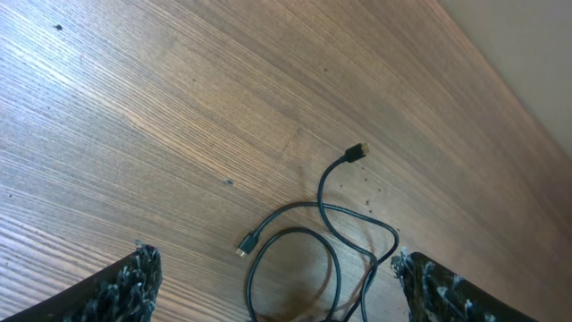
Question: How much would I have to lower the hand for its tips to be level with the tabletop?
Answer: 240 millimetres.

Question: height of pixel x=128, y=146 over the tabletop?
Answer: 0 millimetres.

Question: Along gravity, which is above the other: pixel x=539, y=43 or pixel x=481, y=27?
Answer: Pixel x=539, y=43.

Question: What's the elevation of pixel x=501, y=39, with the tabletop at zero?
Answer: 35 millimetres.

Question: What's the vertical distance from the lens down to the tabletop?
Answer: 326 millimetres.

